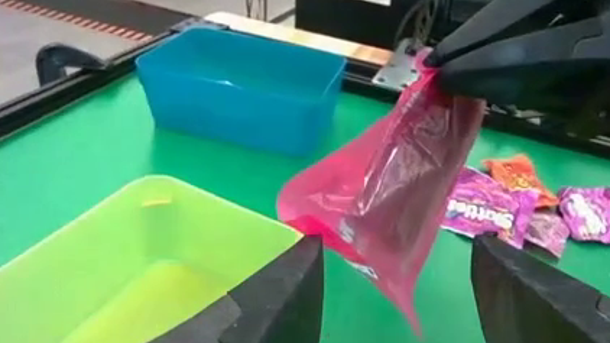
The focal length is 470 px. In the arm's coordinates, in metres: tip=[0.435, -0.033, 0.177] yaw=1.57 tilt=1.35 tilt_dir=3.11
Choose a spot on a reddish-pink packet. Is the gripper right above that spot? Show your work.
Reddish-pink packet: at (382, 190)
Spot straight below the gripper: below the picture
Error right in the picture ≈ -0.004 m
Error up in the picture ≈ 0.021 m
Picture right, in the arm's axes = (cos(yaw), sin(yaw)) = (cos(1.57), sin(1.57)) = (0.001, 1.000)
Picture up, in the arm's axes = (-sin(yaw), cos(yaw)) = (-1.000, 0.001)
Move = error right · picture right + error up · picture up = -0.004 · (0.001, 1.000) + 0.021 · (-1.000, 0.001) = (-0.021, -0.004) m
Goal = tip + move = (0.435, -0.033) + (-0.021, -0.004) = (0.414, -0.037) m
Distance to move = √((-0.021)² + (-0.004)²) = 0.021 m
Lined up (within 0.02 m)? 0.021 ≥ 0.02, so no
